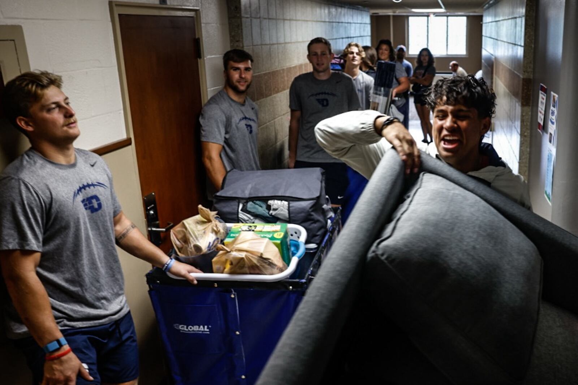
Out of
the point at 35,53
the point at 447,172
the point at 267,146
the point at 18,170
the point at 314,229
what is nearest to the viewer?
the point at 447,172

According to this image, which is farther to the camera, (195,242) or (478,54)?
(478,54)

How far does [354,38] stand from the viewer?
31.9 feet

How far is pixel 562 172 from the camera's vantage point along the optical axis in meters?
2.67

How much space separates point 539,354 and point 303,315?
0.71 metres

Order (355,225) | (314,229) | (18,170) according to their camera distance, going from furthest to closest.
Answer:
(314,229), (18,170), (355,225)

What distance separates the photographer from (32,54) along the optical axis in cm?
207

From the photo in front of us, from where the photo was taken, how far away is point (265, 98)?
15.4 ft

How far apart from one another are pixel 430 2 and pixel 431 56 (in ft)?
3.10

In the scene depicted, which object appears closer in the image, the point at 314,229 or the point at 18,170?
the point at 18,170

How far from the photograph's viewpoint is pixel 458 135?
1.70m

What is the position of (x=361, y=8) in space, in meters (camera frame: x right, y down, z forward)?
(1.39, -3.54, 10.34)

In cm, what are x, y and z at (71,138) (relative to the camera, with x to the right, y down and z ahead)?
(-76, -19, 188)

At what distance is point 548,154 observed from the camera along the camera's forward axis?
301 cm

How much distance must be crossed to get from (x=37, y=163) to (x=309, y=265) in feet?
3.91

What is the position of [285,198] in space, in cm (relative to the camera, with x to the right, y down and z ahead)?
(-2, 3, 251)

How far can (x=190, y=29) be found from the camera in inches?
134

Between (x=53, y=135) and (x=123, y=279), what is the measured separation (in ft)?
2.05

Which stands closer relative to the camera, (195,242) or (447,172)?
(447,172)

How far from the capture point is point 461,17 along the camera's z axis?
18.0 meters

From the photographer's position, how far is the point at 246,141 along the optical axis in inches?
136

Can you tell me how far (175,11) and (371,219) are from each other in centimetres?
266

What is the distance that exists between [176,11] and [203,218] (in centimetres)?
149
